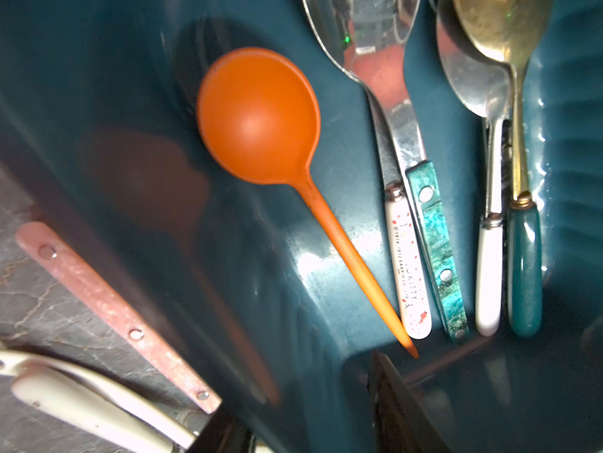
Along the viewing direction, how far away is the plain white handle at (488,298)? I need it in mm. 138 mm
What depth does the camera see the orange spoon at (257,109) at? I need it in mm. 84 mm
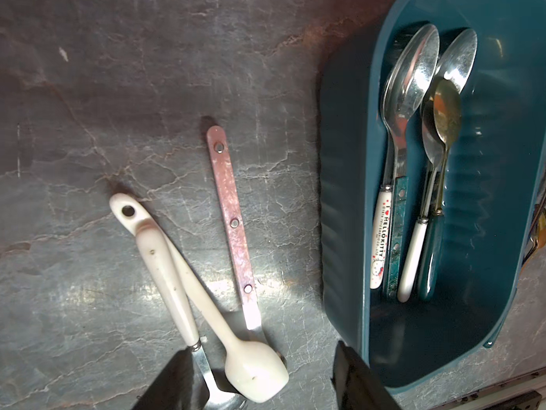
Along the viewing direction, how far away is the white ceramic spoon at (256,371)? I need it in mm. 186 mm
